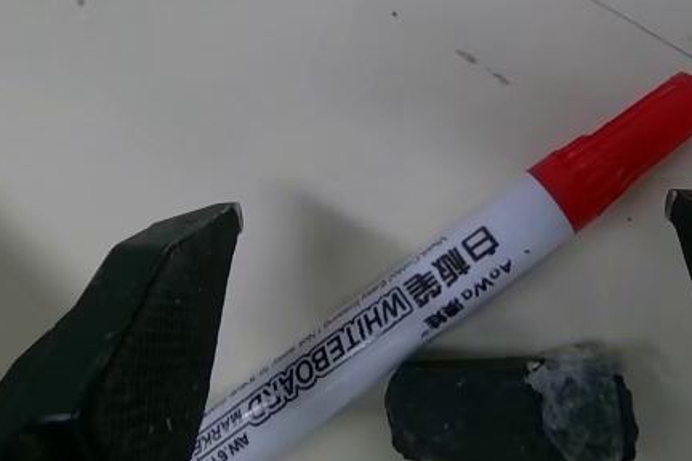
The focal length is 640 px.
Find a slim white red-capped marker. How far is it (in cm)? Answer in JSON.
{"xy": [569, 188], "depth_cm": 10.9}
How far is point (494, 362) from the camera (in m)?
0.108
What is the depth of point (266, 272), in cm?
12.1
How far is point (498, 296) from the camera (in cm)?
11.5
